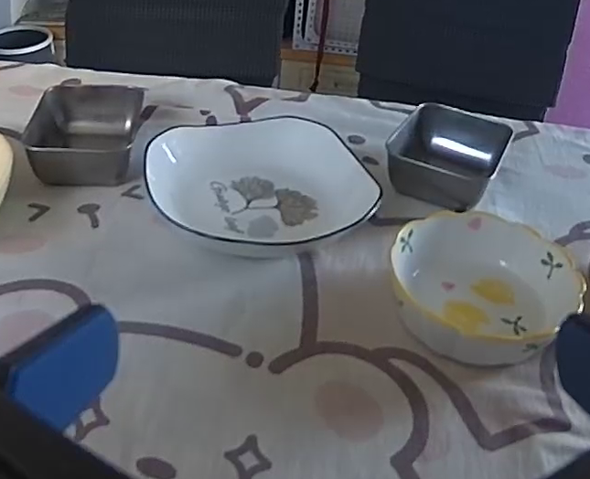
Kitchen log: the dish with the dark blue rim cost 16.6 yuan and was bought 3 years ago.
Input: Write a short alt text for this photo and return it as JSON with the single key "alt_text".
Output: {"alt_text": "Patterned dishes and square metal containers on a table with a printed cloth, seen between blue-tipped gripper fingers."}
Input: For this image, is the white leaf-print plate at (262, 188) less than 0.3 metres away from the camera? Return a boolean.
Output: false
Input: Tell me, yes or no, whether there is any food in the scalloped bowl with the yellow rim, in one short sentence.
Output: No, the scalloped bowl with the yellow rim is empty.
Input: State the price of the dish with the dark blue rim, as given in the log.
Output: 16.6 yuan
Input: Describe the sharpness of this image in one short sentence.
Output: The image is somewhat soft, with fine details slightly blurred.
